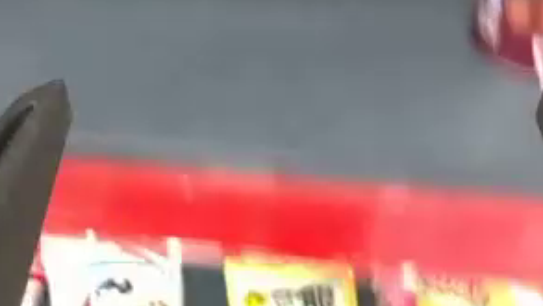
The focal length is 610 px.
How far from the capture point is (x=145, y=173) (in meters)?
0.28

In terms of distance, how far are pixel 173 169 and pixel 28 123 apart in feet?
0.57

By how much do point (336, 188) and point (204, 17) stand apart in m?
0.13

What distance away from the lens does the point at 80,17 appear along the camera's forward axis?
1.113 ft

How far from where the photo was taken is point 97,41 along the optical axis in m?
0.33

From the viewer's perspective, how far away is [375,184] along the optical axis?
0.903 ft

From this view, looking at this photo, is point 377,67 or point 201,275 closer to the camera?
point 377,67

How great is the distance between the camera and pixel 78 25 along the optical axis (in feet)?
1.10

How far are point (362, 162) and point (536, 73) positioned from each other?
113mm

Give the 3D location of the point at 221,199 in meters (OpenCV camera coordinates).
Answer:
(-0.024, 0.021, 0.284)

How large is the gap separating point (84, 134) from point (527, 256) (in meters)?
0.21

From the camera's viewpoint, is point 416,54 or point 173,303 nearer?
point 416,54

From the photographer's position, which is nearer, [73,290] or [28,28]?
[28,28]

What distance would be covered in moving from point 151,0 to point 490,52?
19.3cm

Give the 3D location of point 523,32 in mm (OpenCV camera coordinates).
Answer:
(128, -62, 309)

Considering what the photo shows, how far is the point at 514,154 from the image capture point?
28.6cm

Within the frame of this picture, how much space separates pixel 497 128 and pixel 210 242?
149mm

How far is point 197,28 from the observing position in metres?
0.34

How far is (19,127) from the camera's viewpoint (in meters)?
0.11

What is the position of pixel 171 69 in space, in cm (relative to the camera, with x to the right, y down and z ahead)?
(-5.3, -4.4, 31.5)

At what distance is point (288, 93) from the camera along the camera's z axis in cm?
30.7
